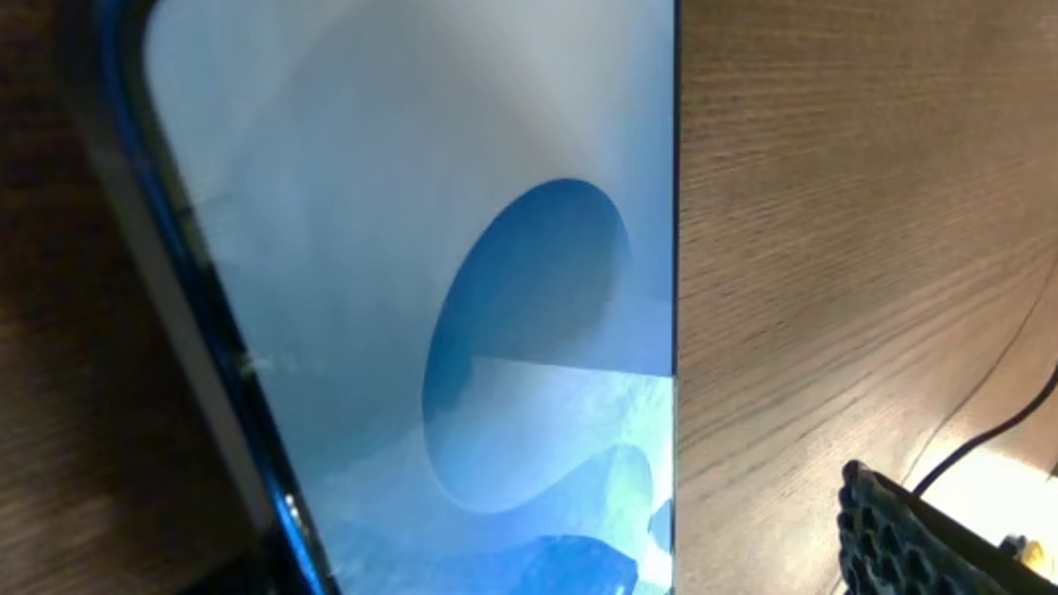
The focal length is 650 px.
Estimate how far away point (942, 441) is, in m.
0.329
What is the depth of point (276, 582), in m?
0.071
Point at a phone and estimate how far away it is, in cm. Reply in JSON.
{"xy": [375, 92], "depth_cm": 6.6}
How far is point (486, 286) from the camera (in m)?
0.084
